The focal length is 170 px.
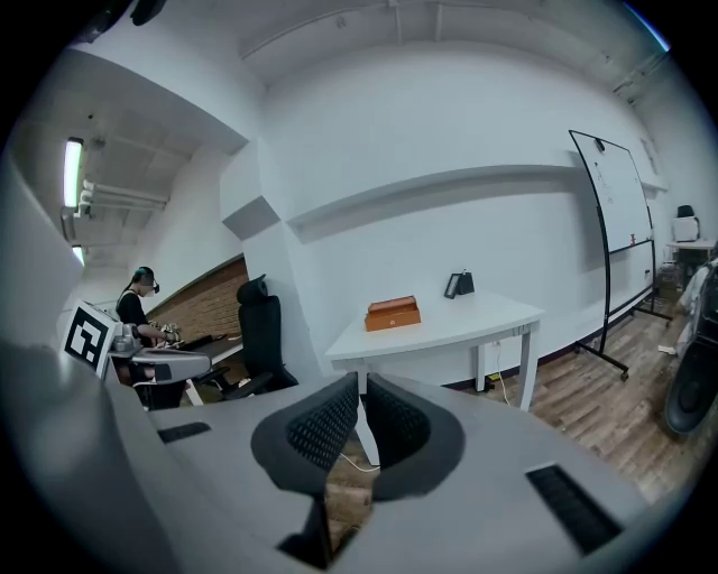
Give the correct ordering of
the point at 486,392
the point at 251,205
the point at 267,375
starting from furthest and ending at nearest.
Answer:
the point at 486,392 > the point at 251,205 > the point at 267,375

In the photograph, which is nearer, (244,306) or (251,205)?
(251,205)

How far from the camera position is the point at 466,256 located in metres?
1.051

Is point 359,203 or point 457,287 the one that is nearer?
point 457,287

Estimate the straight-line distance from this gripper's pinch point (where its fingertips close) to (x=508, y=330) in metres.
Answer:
0.663

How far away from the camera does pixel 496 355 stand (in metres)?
1.078

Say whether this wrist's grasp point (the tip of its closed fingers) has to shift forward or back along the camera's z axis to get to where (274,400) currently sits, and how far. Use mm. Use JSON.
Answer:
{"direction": "back", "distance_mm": 42}

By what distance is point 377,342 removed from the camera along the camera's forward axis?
635 millimetres

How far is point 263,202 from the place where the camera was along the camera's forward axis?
955 millimetres

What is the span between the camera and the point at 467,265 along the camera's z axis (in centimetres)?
105.6

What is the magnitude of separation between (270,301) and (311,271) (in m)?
0.399

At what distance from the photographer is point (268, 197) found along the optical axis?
0.972 m

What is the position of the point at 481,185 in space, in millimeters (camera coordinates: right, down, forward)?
(882, -746, 964)

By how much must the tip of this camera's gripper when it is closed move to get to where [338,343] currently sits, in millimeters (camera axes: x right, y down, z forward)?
(-88, 188, 608)

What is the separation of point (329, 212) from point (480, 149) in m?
1.157

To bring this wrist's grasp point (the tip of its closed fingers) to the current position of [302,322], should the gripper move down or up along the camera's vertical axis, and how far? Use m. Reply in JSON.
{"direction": "down", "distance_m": 0.185}

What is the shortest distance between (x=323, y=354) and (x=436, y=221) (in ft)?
4.165

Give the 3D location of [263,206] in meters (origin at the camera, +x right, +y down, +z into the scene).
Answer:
(-0.649, -0.545, 0.981)

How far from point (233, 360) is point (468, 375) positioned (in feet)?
7.864

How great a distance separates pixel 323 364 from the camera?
1.193 m

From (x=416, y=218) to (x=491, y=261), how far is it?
0.619 meters

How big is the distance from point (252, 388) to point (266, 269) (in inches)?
31.98

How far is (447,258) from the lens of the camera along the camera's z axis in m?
1.081

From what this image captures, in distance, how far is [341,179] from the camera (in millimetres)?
1001

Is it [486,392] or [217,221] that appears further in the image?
[217,221]

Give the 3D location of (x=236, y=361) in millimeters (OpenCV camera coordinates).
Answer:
(-1435, 850, 1619)

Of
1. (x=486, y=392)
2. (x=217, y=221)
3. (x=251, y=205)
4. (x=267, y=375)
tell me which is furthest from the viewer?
(x=217, y=221)
